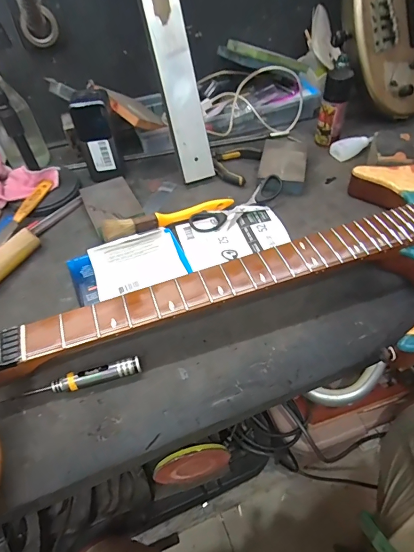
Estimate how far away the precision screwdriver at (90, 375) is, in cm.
38.6
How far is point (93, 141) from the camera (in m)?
0.563
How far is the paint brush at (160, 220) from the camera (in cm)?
52.8
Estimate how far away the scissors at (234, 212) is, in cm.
54.4
